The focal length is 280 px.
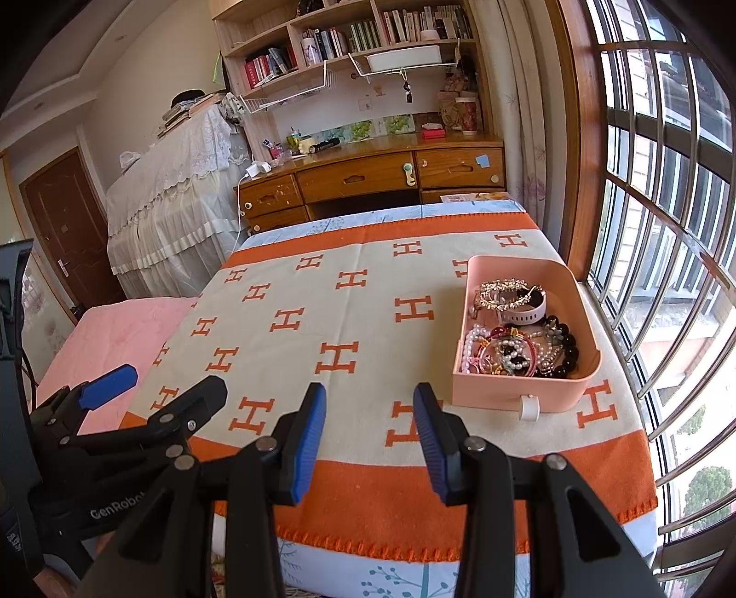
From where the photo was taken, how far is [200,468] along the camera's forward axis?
0.203 ft

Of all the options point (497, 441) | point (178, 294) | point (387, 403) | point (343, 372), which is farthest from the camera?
point (178, 294)

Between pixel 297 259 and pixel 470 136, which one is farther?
pixel 470 136

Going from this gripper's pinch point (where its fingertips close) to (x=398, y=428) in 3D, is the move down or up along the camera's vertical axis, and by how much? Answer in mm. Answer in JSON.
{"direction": "down", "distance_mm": 60}

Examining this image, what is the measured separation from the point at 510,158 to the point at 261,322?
96.7cm

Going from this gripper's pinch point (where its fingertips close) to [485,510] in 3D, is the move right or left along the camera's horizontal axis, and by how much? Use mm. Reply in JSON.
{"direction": "right", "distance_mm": 25}

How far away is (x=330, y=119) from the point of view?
1275 millimetres

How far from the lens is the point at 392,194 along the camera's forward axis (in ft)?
3.409

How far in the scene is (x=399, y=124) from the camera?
4.080ft

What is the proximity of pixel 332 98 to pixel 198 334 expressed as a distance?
56.99 inches

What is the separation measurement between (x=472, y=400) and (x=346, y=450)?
11.6 cm

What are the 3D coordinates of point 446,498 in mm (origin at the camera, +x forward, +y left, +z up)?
(59, -20, -47)

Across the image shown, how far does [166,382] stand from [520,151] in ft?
3.844

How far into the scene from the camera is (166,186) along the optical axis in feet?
3.796

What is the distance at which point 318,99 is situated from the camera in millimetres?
1193

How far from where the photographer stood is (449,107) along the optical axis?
3.326 feet

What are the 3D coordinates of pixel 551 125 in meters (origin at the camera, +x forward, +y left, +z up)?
(0.616, -0.598, 0.629)

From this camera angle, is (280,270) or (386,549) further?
(280,270)

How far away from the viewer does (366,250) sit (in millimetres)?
474

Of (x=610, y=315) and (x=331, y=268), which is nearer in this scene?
(x=331, y=268)

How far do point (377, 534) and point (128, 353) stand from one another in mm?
946

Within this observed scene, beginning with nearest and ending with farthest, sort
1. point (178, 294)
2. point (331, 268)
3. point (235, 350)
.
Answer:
point (235, 350), point (331, 268), point (178, 294)

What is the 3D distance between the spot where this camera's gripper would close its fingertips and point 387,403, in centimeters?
13.1

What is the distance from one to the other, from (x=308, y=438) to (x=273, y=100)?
1.738 metres

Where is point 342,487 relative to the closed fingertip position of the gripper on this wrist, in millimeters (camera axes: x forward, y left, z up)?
(69, 23, -103)

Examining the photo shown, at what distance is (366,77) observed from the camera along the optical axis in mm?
876

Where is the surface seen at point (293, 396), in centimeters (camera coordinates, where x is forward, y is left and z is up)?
(27.9, 7.9, -8.3)
